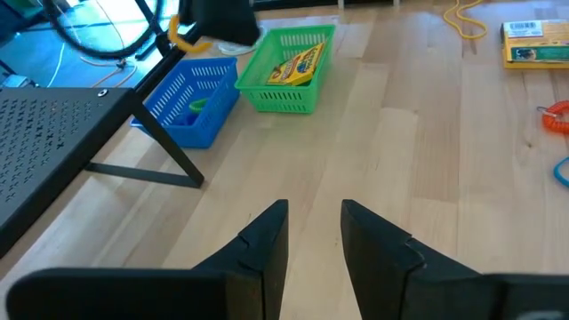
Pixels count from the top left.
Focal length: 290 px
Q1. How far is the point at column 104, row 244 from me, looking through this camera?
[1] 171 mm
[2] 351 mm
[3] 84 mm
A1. 2

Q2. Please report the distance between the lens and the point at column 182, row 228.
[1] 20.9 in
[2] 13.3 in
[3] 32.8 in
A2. 2

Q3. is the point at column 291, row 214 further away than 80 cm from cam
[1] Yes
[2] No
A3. 2

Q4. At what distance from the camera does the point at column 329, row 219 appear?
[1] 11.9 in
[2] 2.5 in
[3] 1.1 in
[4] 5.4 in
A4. 1

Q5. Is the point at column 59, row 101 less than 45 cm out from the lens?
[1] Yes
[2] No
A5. 1

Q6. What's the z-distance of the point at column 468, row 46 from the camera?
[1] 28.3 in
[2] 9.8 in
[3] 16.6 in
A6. 3

